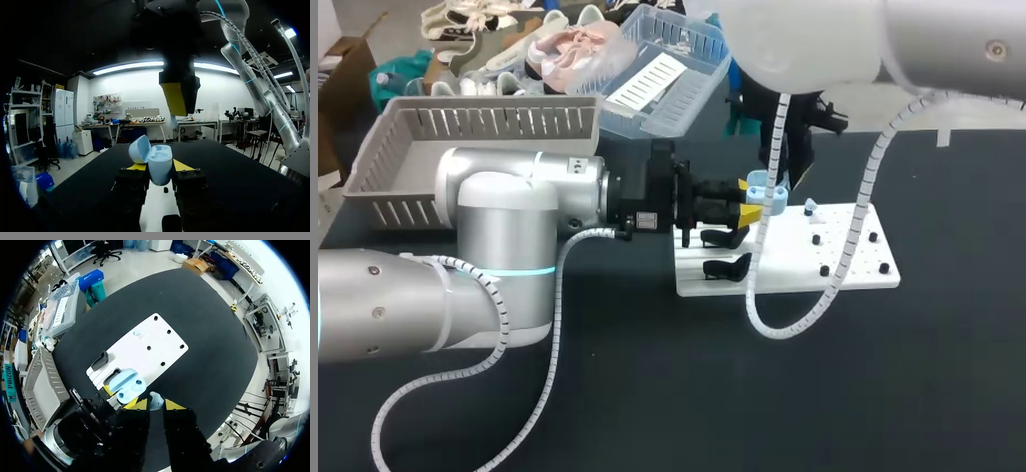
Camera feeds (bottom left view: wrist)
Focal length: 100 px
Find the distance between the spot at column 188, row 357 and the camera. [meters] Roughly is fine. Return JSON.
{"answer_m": 0.31}
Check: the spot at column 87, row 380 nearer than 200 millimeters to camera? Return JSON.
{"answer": false}
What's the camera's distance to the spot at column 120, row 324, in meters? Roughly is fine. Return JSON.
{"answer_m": 0.30}
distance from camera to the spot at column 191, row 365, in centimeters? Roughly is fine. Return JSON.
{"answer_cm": 31}
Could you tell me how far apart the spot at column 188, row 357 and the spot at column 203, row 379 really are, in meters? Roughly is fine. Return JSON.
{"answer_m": 0.09}
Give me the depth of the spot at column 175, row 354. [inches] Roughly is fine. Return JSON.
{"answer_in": 12}
